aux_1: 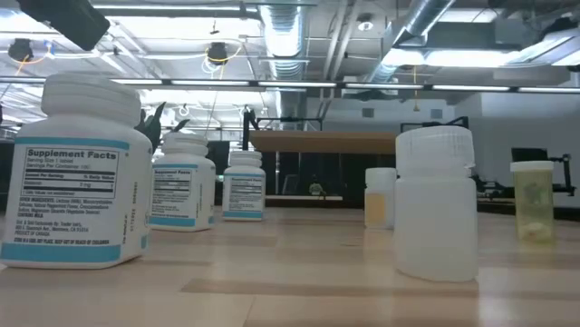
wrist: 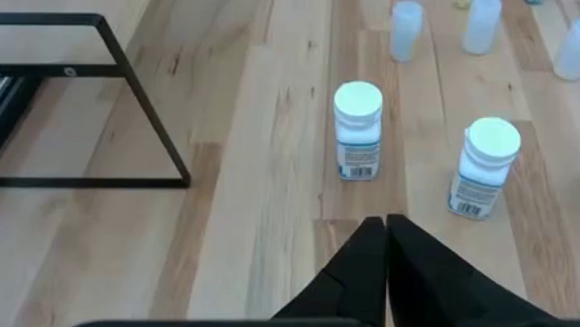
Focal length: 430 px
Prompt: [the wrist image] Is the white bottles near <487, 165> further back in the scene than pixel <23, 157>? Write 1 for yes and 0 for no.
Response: 0

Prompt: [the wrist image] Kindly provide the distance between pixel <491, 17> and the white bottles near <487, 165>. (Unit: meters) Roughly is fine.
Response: about 0.22 m

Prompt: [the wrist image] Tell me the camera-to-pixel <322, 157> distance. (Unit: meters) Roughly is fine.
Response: about 0.42 m

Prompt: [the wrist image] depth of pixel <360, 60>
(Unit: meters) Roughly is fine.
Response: about 0.49 m

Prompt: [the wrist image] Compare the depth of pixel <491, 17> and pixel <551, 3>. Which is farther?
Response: pixel <551, 3>

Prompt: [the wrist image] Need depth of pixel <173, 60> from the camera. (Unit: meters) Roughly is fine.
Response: about 0.52 m

